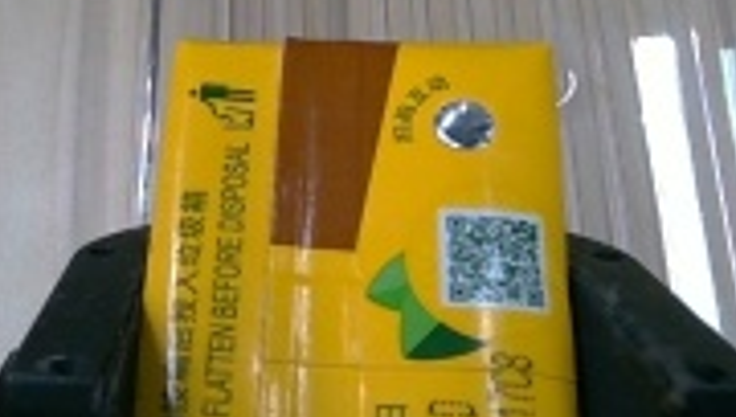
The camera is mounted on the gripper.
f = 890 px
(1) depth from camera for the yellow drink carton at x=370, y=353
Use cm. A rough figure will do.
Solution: 7 cm from the camera.
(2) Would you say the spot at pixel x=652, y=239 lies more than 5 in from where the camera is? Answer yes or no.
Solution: Yes.
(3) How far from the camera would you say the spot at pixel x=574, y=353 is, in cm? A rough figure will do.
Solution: About 8 cm from the camera.
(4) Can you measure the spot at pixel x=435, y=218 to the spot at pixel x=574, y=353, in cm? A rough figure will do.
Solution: Around 2 cm.
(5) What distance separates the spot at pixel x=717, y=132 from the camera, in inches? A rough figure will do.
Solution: 8 in from the camera.
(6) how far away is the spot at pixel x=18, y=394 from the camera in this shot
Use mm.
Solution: 63 mm from the camera.
